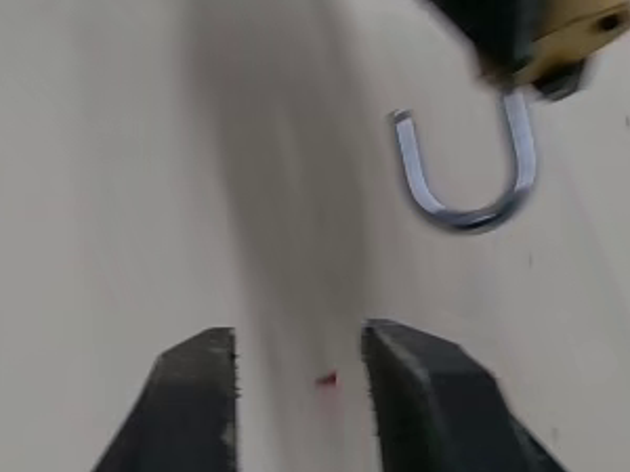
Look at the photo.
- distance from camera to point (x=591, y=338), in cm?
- 26.4 cm.
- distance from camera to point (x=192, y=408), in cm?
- 7.5 cm.
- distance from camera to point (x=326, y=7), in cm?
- 28.6 cm.
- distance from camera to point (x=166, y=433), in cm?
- 7.2 cm.
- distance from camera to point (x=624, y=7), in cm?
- 12.8 cm.
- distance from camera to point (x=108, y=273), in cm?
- 19.3 cm.
